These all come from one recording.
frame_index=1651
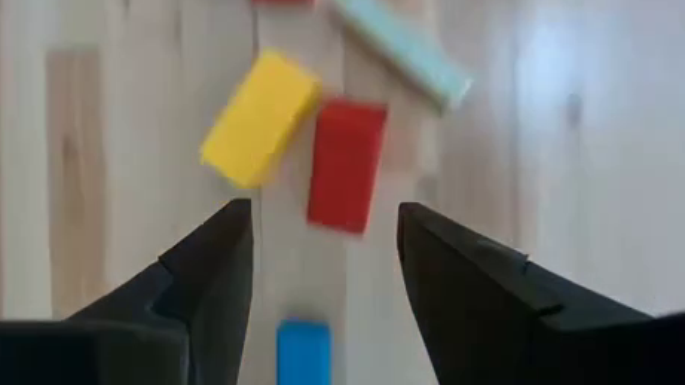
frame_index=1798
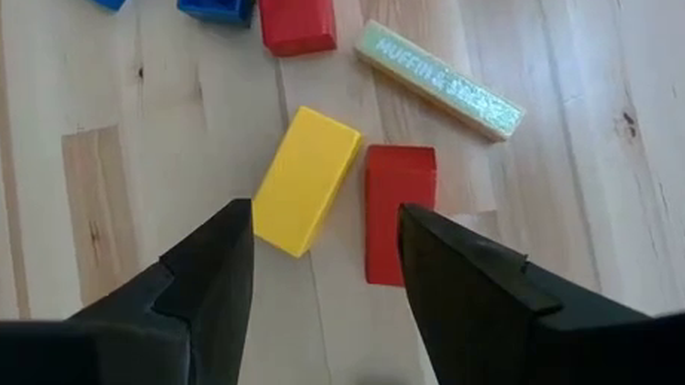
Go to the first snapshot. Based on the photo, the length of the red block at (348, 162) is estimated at 6.3 centimeters.
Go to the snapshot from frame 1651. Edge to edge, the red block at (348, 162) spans 3.0 centimeters.
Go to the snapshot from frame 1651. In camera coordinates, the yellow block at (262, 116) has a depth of 21.8 centimeters.
